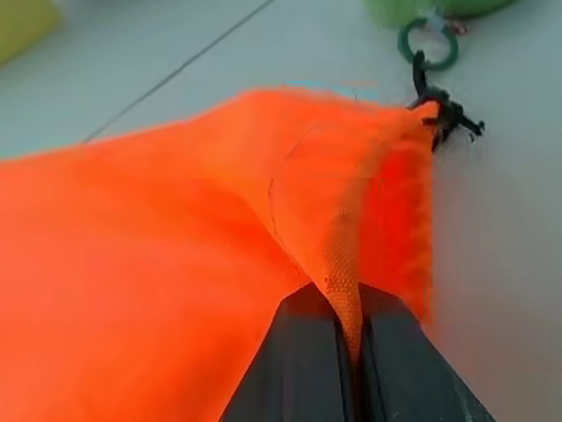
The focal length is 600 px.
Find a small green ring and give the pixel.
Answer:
(434, 38)

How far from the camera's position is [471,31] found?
0.230 m

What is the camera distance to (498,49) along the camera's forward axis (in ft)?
0.711

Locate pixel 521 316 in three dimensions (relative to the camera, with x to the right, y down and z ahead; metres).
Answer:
(0.056, 0.025, 0.140)

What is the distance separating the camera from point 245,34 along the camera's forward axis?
0.959 feet

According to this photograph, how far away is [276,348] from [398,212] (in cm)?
7.2

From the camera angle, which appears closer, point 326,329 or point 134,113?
point 326,329

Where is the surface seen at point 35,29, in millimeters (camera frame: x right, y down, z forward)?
(-153, -112, 381)

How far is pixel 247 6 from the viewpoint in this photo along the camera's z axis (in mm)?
314

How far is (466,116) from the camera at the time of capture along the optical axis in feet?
0.645

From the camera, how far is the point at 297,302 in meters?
0.083

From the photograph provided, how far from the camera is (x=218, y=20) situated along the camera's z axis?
1.030 ft

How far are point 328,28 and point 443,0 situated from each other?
5.7 centimetres

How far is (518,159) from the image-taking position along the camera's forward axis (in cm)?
17.7

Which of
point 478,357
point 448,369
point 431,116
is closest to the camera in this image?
point 448,369

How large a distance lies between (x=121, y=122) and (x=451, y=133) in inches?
5.95

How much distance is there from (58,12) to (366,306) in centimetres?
37.0
